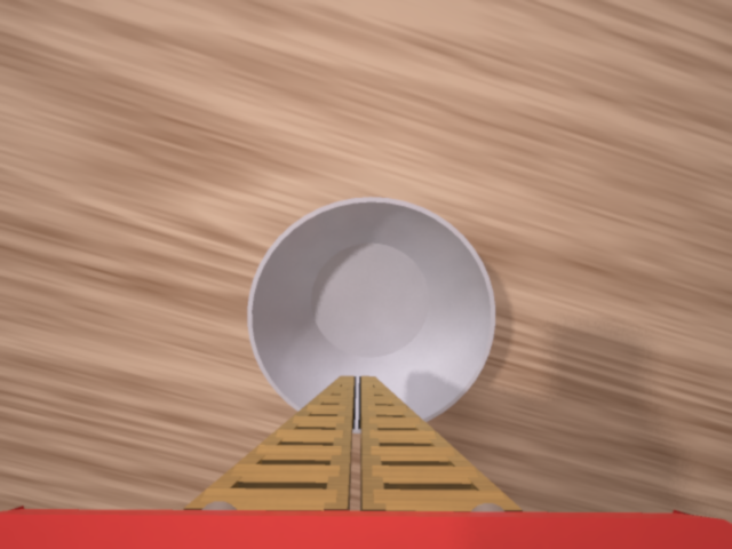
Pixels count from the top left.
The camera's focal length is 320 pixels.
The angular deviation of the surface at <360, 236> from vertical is 36°.
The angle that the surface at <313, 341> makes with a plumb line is 36°.
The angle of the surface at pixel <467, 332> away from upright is 27°.
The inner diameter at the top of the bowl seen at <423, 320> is 4 inches.
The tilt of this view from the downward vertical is 11°.
